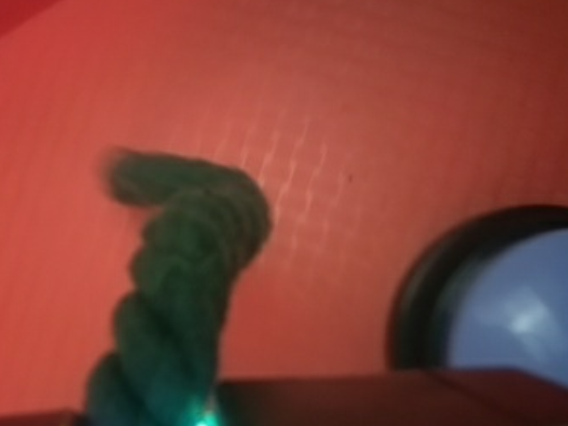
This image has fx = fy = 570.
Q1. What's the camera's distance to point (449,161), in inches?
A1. 7.8 in

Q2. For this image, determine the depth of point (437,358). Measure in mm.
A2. 168 mm

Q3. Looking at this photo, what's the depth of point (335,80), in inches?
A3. 7.7 in

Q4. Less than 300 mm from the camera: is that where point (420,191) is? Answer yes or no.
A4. yes

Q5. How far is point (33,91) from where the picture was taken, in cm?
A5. 18.7 cm

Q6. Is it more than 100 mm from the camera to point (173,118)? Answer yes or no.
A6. yes

